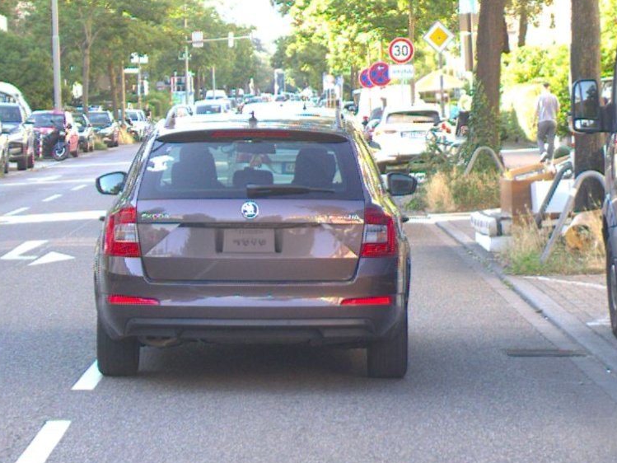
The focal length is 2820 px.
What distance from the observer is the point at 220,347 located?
14.6 m

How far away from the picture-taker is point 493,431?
44.0ft

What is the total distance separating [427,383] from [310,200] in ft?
4.80

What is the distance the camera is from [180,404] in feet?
47.5

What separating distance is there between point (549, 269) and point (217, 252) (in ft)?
35.5

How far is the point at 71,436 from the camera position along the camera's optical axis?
43.2 ft

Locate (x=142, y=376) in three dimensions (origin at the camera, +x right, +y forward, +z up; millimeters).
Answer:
(-896, 15242, -779)

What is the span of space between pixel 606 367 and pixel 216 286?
10.6 feet

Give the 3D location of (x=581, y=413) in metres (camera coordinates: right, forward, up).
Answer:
(1.37, 14.22, -0.91)

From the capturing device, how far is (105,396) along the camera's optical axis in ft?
48.7

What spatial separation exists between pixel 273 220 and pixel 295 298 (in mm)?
419

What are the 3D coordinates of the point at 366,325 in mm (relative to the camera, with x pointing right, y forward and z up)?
(296, 14399, -474)

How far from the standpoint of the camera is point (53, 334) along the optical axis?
61.6ft

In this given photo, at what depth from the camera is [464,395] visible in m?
15.1

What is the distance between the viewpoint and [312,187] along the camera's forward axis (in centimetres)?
1466

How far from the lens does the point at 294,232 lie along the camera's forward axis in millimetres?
14419

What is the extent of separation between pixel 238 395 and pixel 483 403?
4.25ft

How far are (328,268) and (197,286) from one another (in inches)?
26.7
